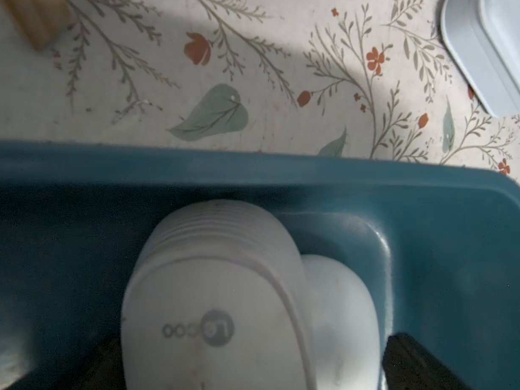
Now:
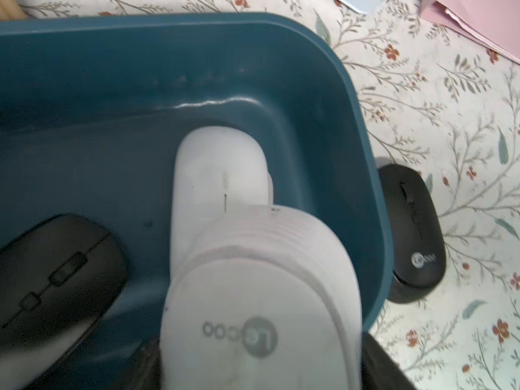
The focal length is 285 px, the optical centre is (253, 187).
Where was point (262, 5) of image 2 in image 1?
[396, 77]
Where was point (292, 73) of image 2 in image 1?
[458, 229]
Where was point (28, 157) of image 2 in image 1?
[27, 271]
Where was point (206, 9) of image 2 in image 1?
[332, 66]
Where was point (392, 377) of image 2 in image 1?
on the gripper
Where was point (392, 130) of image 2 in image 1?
hidden
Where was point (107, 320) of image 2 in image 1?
out of view
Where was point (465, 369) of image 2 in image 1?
out of view
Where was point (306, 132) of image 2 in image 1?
[431, 291]
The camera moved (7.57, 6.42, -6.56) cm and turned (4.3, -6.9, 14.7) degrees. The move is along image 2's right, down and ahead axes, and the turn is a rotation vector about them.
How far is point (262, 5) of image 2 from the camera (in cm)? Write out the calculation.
Same point in image 1: (396, 77)
Lens distortion: small, but non-square pixels can throw off triangulation
Estimated depth ≈ 21.9 cm
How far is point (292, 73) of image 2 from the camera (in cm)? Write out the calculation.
Same point in image 1: (458, 229)
Lens distortion: small, but non-square pixels can throw off triangulation
Estimated depth ≈ 17.0 cm
